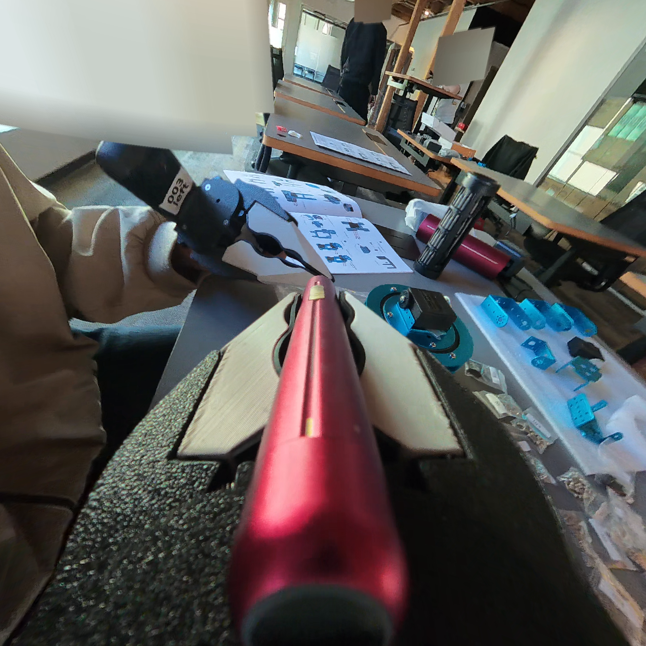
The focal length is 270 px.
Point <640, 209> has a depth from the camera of 191.7 centimeters.
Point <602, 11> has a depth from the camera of 385.0 centimeters.
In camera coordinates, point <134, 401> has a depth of 35.4 centimeters.
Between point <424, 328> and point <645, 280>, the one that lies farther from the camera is point <645, 280>.
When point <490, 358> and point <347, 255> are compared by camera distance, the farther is point <347, 255>.
